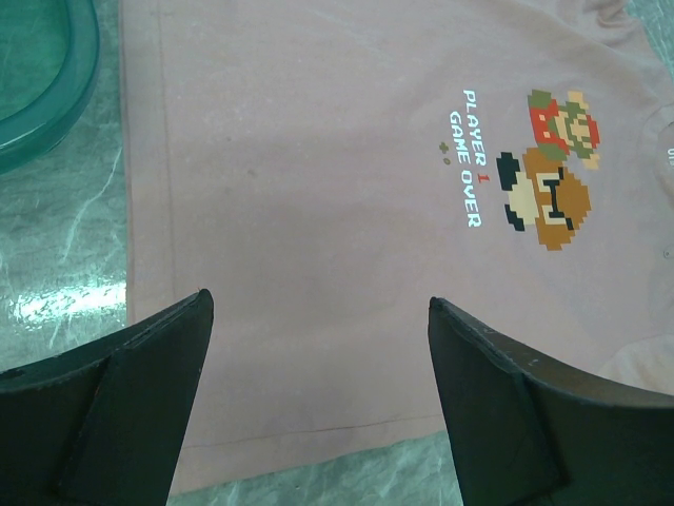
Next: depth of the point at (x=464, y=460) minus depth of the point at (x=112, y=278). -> -173 millimetres
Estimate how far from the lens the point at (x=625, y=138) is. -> 479 millimetres
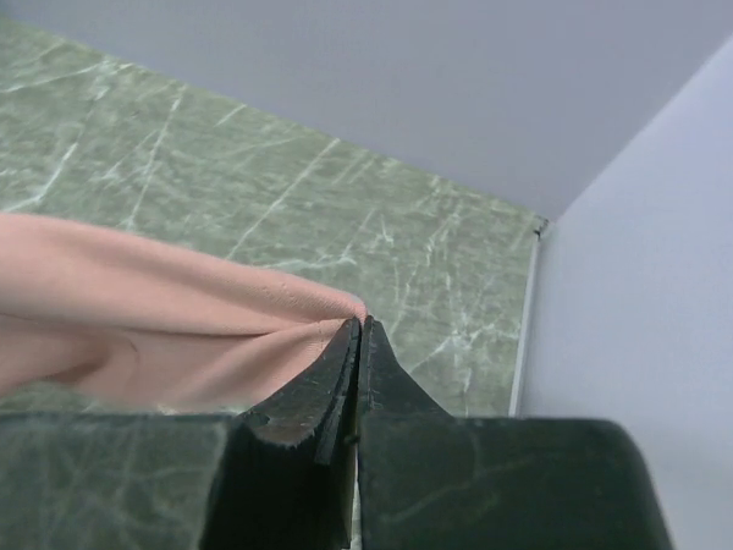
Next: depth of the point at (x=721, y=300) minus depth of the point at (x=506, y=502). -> 331 millimetres
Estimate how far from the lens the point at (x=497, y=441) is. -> 33 millimetres
